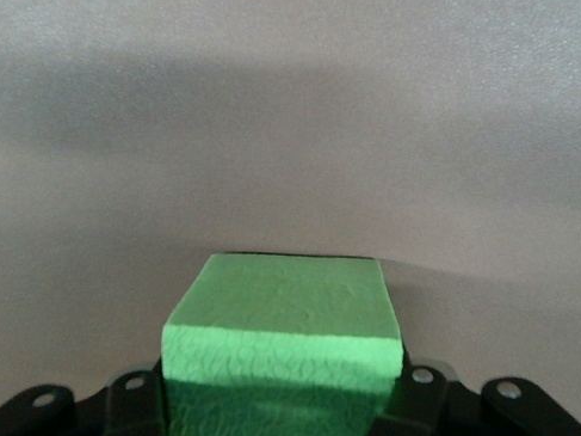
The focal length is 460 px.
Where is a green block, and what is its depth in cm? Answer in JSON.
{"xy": [283, 348], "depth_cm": 11.0}
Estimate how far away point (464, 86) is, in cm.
15.2
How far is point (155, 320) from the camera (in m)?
0.178
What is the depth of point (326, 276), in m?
0.148
